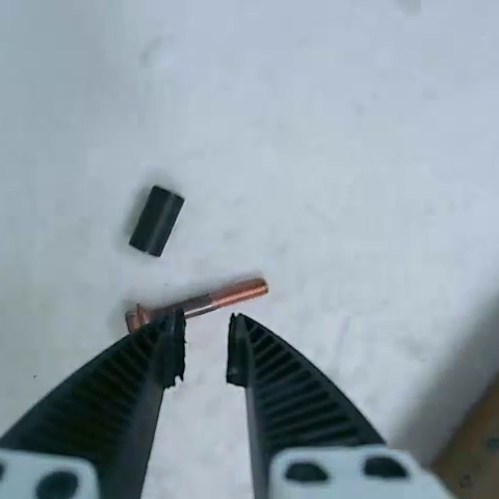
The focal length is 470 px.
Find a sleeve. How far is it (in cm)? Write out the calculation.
Position in the image: (155, 220)
Edge pixels: (143, 252), (169, 191)
Size in pixels = sqrt((169 - 143)^2 + (252 - 191)^2) = 66 px
Real size: about 3.3 cm
Distance = focal length * real size / size in pixels = 470 * 3.3 / 66 = 23.5 cm
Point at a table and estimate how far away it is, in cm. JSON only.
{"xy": [371, 125], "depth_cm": 25.0}
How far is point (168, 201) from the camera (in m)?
0.23
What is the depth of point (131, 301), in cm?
24.9
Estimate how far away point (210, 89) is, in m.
0.25
